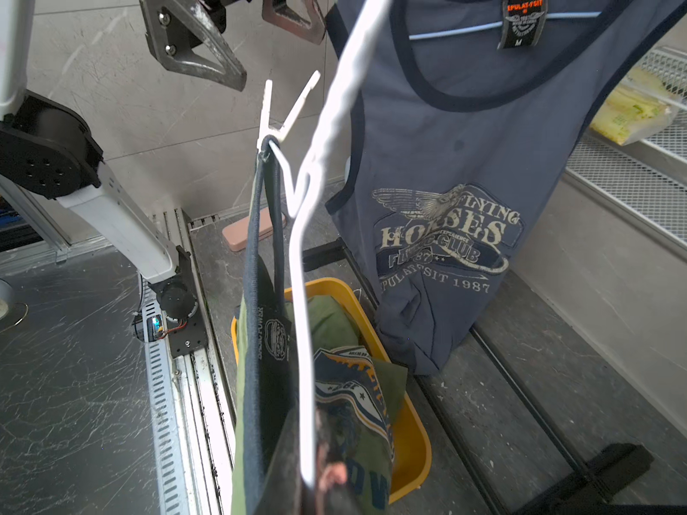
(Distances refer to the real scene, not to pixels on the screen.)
Tell me the distance between the spot at <95, 408> and the spot at <547, 20>. Reply in plain English.
Straight line: 812 mm.
Tell me the distance between the spot at <160, 361> and the spot at <492, 188>. Reply in plain English.
Straight line: 641 mm.
Tell me the distance between the spot at <651, 16> and the spot at <637, 25>. Reply in plain English.
Straight line: 9 mm.
depth check: the spot at <637, 25> vs the spot at <6, 74>, which is farther
Reply in plain English.
The spot at <637, 25> is more distant.
More than 250 mm between the camera and the spot at <95, 408>? Return a boolean.
True
Of the spot at <160, 361> and the spot at <492, 188>, which sits deeper in the scene? Reply in plain English.
The spot at <160, 361> is more distant.
